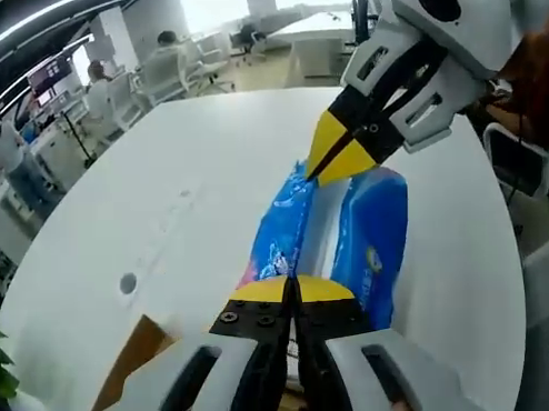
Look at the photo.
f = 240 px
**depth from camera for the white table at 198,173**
Around 487 millimetres

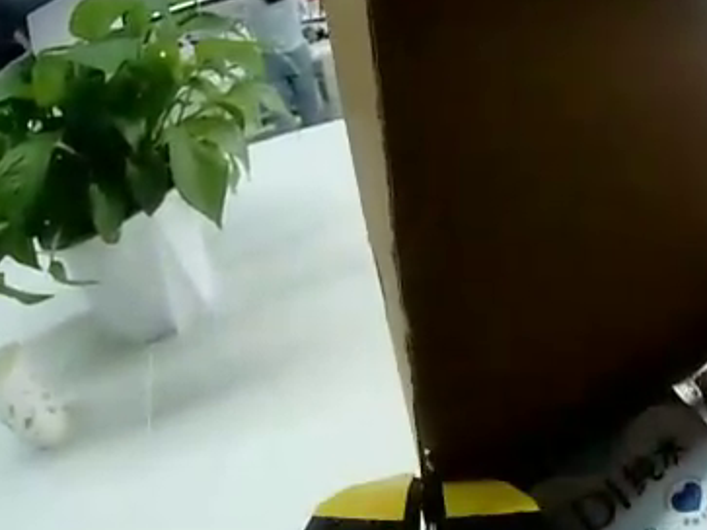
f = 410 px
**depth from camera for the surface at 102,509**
Around 225 millimetres

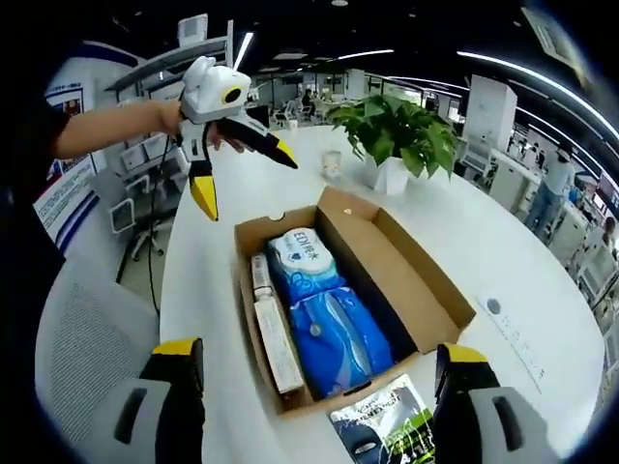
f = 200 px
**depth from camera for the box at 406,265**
Around 352 millimetres

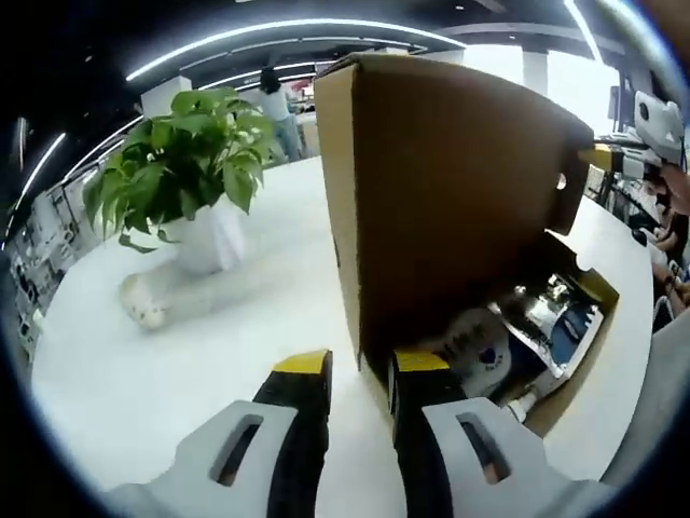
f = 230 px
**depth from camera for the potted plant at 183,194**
Around 242 millimetres

